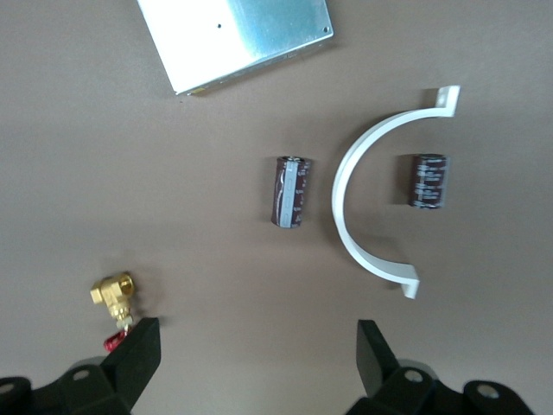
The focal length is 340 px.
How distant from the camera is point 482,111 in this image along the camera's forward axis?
0.300 meters

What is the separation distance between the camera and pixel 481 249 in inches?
13.45

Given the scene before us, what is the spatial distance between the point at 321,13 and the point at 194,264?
0.851 feet

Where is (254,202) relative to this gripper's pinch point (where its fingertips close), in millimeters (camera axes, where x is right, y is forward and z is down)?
(-14, 167, -71)

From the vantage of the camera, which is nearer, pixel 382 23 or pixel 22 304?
pixel 382 23

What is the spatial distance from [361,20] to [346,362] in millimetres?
355

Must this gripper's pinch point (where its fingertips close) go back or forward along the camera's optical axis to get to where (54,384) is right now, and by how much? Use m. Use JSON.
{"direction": "back", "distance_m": 0.059}

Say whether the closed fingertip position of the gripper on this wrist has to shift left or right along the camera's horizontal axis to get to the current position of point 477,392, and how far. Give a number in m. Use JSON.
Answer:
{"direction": "right", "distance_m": 0.067}

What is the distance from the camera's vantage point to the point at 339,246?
0.344m

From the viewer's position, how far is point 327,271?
0.353 m

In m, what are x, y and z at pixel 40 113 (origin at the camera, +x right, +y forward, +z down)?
(-0.221, 0.307, -0.090)

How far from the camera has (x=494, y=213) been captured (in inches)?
12.97

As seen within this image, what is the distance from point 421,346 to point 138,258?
0.329 meters

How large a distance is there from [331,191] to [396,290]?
13.2 centimetres

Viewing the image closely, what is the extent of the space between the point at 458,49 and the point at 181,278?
342mm

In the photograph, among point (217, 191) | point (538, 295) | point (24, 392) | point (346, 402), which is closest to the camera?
point (24, 392)

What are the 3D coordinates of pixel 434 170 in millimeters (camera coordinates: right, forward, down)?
(134, 287, -35)

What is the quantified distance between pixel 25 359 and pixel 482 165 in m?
0.548

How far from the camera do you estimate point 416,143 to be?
310 millimetres

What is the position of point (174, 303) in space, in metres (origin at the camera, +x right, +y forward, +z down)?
(-0.116, 0.369, 0.102)

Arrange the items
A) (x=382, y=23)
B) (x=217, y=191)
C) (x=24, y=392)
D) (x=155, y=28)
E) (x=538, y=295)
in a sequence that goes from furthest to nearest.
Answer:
(x=538, y=295), (x=217, y=191), (x=382, y=23), (x=155, y=28), (x=24, y=392)

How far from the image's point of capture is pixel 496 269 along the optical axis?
348mm

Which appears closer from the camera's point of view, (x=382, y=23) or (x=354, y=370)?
(x=382, y=23)

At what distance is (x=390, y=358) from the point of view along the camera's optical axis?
0.384ft

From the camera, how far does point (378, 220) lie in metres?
0.334

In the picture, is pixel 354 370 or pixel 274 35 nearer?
pixel 274 35

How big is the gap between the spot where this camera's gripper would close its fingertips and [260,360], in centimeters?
25.4
